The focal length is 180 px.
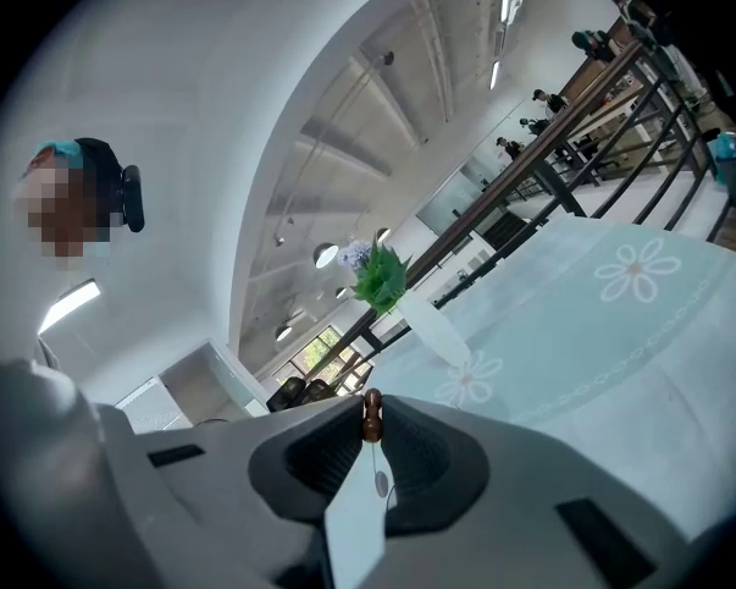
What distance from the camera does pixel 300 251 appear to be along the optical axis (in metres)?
4.17

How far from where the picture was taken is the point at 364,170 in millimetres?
3894

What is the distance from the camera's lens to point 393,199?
5.36m

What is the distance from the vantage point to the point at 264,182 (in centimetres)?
111.9

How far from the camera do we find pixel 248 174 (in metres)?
1.05

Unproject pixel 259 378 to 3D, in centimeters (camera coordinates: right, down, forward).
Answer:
(-292.3, 222.0, 426.5)

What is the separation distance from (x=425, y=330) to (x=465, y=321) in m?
0.22

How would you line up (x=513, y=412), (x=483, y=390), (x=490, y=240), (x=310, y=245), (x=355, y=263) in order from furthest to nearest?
(x=310, y=245) → (x=490, y=240) → (x=355, y=263) → (x=483, y=390) → (x=513, y=412)

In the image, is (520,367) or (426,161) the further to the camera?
(426,161)

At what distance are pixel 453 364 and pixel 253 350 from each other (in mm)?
5159

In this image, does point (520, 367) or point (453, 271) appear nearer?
point (520, 367)

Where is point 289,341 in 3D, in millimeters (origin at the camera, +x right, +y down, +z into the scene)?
(-2208, 1317, 4883)

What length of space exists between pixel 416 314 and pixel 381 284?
104 millimetres

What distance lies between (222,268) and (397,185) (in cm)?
530.4

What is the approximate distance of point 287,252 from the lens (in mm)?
3819

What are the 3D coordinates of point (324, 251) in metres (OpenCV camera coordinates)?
(-0.703, -0.695, 2.874)

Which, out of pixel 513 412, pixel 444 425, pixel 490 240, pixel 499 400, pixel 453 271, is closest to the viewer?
pixel 444 425

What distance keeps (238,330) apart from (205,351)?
68.4 centimetres

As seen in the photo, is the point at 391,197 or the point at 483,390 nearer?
the point at 483,390

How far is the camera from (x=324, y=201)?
12.187ft

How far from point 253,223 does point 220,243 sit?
0.55 meters

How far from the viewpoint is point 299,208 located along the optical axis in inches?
129.87

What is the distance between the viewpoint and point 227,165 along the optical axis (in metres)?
1.12
